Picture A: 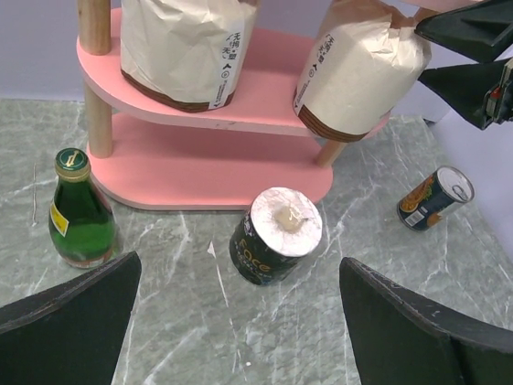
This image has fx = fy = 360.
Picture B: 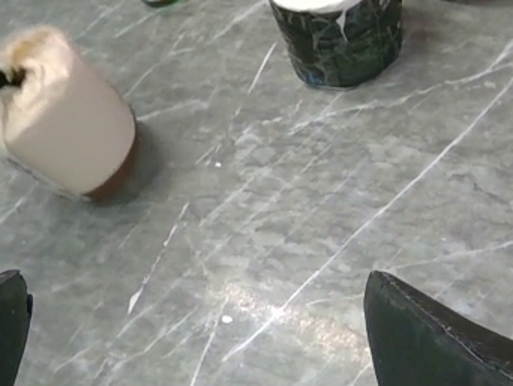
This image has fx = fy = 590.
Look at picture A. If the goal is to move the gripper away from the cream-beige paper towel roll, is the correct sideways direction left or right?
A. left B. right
A
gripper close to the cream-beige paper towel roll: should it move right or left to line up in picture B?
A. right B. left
B
